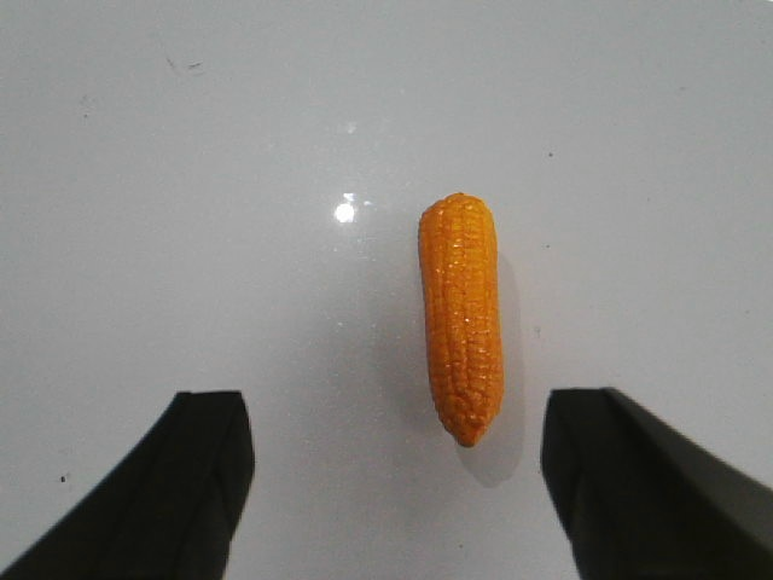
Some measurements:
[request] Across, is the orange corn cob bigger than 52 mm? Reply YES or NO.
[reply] NO
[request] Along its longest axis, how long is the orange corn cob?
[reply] 134 mm
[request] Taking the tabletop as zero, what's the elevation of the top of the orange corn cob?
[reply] 47 mm
